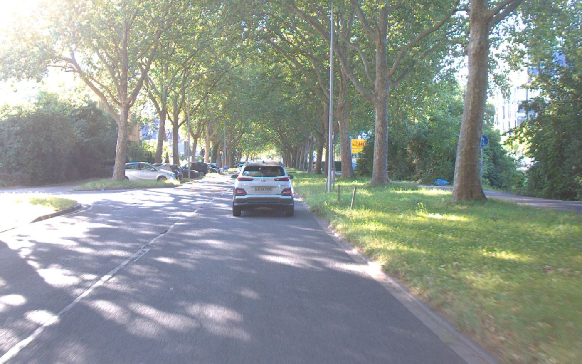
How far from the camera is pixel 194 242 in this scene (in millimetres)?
12664

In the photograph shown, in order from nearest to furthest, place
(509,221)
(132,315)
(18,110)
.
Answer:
1. (132,315)
2. (509,221)
3. (18,110)

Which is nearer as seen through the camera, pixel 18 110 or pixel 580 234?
pixel 580 234

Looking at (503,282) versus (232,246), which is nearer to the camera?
(503,282)

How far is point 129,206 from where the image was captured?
2261cm

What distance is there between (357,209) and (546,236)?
7093 millimetres

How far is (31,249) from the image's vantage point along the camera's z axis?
11.6 meters

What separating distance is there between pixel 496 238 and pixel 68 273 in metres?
6.99

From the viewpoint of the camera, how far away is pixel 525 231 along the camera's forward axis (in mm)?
12997

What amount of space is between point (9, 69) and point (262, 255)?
2889 cm

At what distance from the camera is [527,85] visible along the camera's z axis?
28.3 meters

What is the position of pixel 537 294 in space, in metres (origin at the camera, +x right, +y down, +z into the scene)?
(2.40, 1.04, 6.73)

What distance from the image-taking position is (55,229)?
15294 mm

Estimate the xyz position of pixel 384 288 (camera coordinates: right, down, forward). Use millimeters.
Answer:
(1151, 1250, 8414)

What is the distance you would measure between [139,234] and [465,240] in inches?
265

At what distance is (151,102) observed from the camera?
64.9 meters

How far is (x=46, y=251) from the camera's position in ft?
37.7

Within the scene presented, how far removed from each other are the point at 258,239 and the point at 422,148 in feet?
119

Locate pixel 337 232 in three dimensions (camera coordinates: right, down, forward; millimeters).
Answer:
(1021, 1059, 14866)

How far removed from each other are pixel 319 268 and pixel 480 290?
116 inches

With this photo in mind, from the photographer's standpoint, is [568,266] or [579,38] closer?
[568,266]

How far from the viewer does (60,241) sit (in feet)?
42.7

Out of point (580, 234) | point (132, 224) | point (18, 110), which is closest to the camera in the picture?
point (580, 234)
